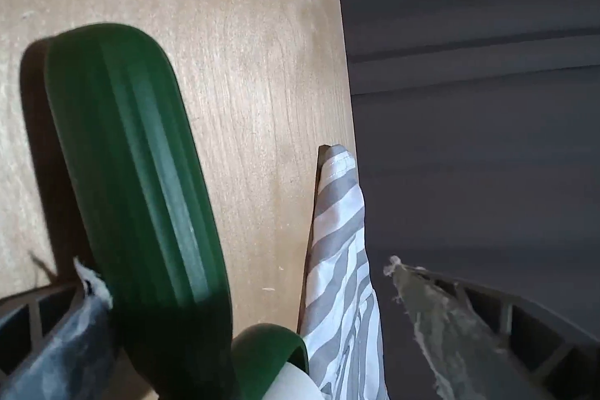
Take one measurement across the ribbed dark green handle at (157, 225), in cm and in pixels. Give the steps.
Actual size ≈ 2.9 cm
Edges: (90, 244), (212, 210)
Apparent size = √((212 - 90)² + (244 - 210)²) = 127 px
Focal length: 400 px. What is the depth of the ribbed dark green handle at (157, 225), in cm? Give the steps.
Depth = focal length · actual size / apparent size = 400 · 2.9 / 127 = 9.1 cm
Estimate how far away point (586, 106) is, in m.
0.789
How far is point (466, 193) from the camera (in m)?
0.924
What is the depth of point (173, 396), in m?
0.096
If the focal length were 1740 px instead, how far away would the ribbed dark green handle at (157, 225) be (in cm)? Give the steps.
Depth = focal length · actual size / apparent size = 1740 · 2.9 / 127 = 39.7 cm
